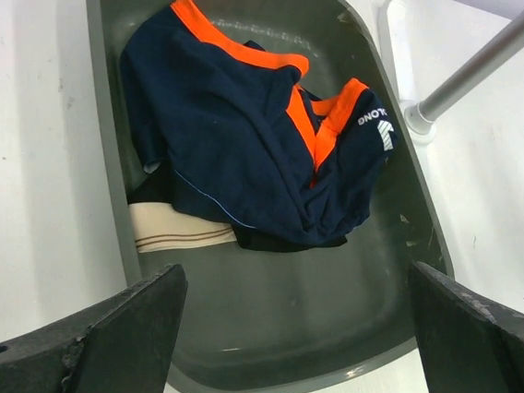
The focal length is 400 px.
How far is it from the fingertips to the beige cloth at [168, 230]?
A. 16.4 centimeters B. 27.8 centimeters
A
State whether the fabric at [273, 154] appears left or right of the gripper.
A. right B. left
B
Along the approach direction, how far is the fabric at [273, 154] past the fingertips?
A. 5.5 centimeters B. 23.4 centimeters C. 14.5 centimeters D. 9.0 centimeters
C
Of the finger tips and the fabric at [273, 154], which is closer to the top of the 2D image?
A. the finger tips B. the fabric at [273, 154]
B
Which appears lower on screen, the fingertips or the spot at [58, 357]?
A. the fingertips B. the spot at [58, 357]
B
